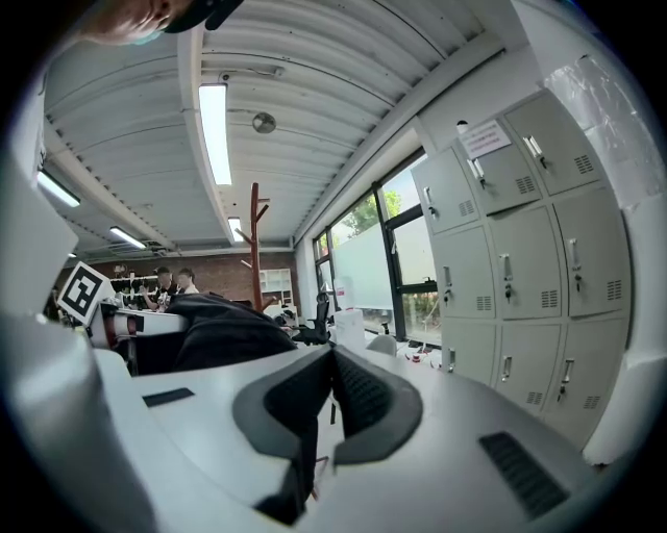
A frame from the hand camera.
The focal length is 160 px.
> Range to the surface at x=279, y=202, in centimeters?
Depth: 289.0 cm.
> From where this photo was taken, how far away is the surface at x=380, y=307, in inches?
90.3 in from the camera.
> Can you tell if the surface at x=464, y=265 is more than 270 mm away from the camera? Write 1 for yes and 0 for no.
1
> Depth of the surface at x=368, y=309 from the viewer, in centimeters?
Close to 257.1 cm.
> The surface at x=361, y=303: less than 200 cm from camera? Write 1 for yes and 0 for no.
0
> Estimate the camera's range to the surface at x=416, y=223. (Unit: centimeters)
163.3 cm or so.
